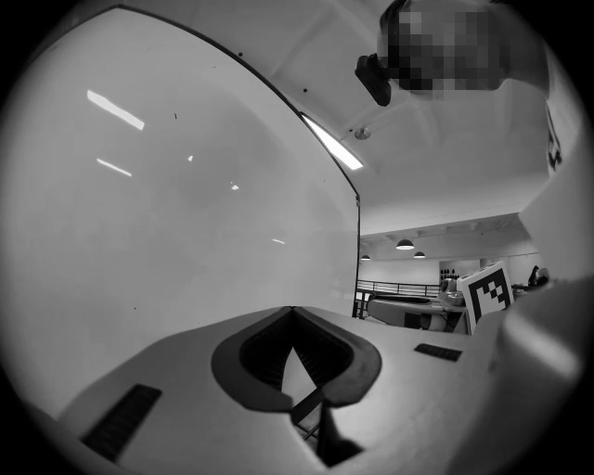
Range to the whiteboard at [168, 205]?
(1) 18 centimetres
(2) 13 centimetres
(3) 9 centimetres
(2) 13 centimetres
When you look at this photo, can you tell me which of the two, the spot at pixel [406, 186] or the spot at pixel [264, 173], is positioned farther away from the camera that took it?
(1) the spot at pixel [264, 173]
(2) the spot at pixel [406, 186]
(2) the spot at pixel [406, 186]
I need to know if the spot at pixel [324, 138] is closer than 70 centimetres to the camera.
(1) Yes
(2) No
(2) No
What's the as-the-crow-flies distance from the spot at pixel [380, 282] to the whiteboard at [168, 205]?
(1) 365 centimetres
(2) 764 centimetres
(2) 764 centimetres
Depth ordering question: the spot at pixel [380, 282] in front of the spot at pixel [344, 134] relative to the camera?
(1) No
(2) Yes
(1) No
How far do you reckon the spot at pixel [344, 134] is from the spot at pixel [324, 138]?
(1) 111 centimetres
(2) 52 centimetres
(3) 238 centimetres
(1) 111 centimetres
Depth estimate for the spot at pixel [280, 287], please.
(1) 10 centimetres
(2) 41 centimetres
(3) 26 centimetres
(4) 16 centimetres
(3) 26 centimetres
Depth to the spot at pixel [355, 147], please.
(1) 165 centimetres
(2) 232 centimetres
(2) 232 centimetres
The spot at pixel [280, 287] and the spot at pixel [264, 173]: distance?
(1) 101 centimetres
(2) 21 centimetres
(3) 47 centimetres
(2) 21 centimetres
